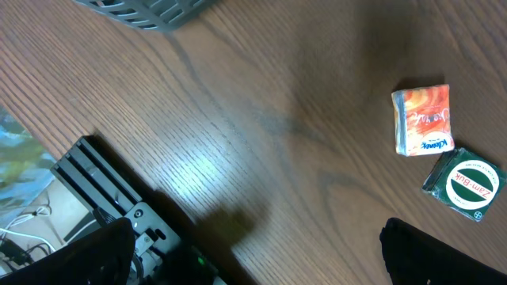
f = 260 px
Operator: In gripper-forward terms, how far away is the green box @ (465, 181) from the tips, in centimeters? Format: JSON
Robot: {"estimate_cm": 16.5}
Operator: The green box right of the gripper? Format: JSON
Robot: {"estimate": true}
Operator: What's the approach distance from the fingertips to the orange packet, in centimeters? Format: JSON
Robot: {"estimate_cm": 19.2}
